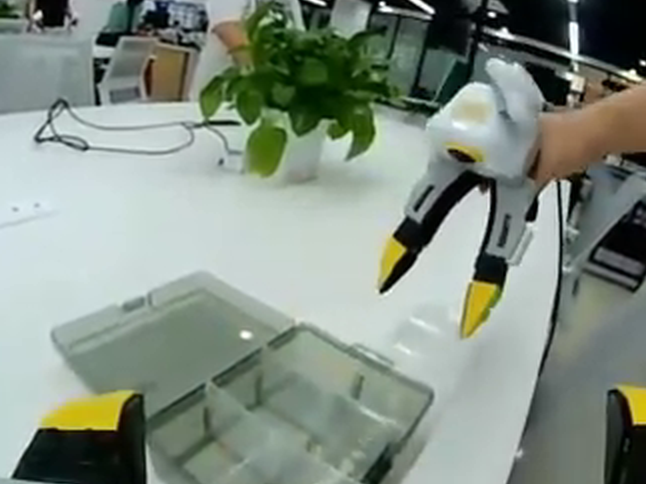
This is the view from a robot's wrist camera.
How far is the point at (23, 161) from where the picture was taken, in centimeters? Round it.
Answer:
59cm
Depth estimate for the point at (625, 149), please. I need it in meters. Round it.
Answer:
0.29m
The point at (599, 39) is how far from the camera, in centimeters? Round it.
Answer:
439cm
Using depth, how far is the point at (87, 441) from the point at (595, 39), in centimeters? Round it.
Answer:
645cm
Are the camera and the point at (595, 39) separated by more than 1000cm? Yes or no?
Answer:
No
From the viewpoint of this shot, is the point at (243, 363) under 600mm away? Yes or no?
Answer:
Yes
